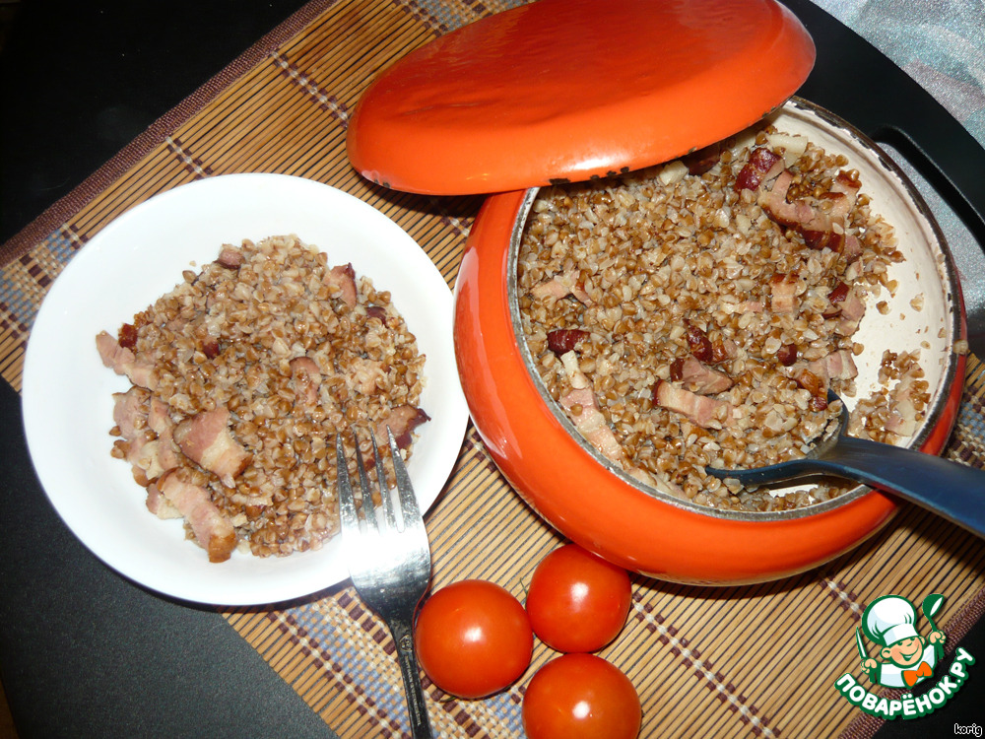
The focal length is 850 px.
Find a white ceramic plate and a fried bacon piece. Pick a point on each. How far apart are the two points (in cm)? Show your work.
White ceramic plate: at (137, 285), depth: about 41.0 cm
Fried bacon piece: at (199, 515), depth: about 38.2 cm
Gap in the image plane: about 11.3 cm
Depth gap = 41.0 - 38.2 = 2.8 cm
Distance = sqrt(gap in the image plane^2 + depth gap^2) = sqrt(11.3^2 + 2.8^2) = 11.6 cm
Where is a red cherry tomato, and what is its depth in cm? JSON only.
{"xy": [473, 638], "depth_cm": 38.8}
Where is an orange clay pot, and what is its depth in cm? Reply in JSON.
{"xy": [632, 503], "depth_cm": 31.0}
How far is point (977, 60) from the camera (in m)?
0.467
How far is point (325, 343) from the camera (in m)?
0.402
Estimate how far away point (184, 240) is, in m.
0.411
